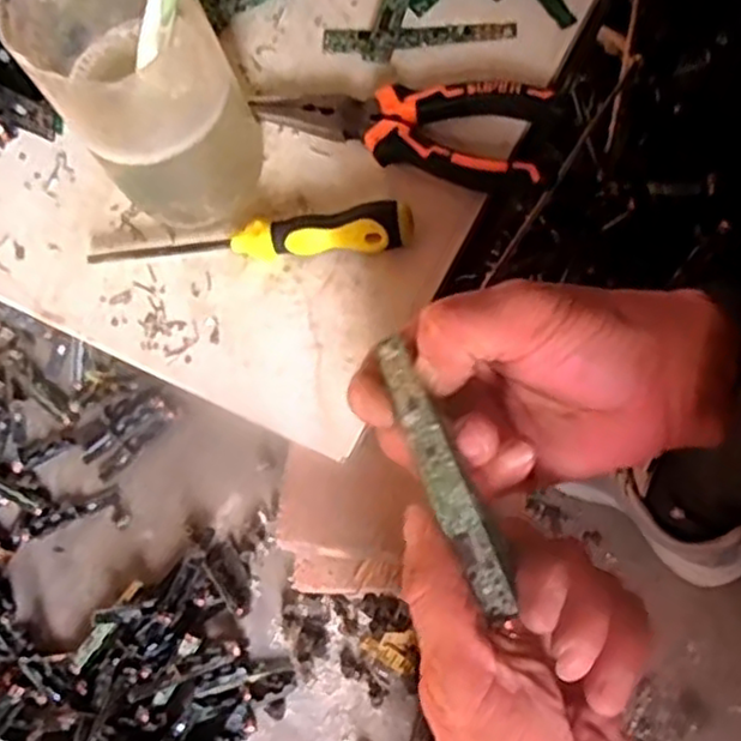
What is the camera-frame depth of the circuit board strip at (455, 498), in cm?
26.1
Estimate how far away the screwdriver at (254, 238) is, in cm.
39.0
